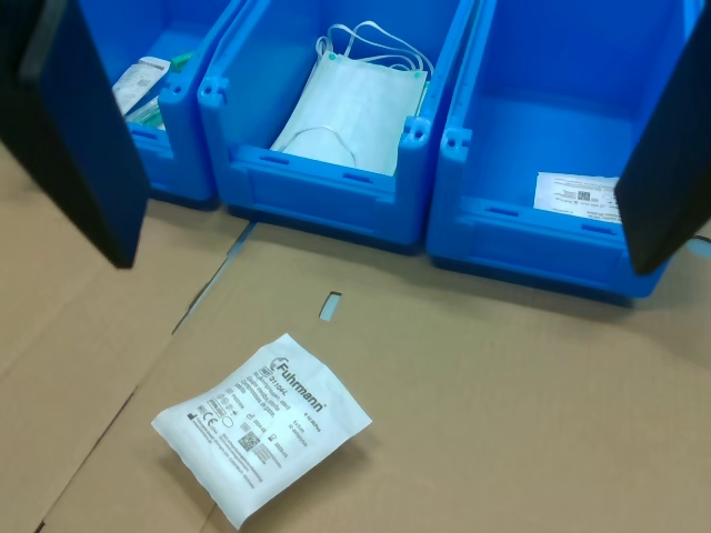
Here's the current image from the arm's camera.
Is the small white cotton packet more than 20 cm in width?
[A] No
[B] Yes
-> A
how far away is the small white cotton packet at (261, 428) from the bin at (534, 240)
[A] 21 cm
[B] 14 cm
-> A
